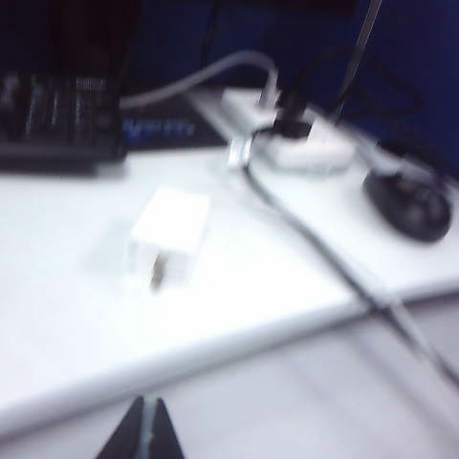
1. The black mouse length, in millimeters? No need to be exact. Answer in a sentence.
In the real world, the longest dimension of the black mouse is about 79mm.
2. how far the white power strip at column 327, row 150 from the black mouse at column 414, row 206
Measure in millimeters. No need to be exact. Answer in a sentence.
The actual distance between the white power strip at column 327, row 150 and the black mouse at column 414, row 206 is close to 110mm.
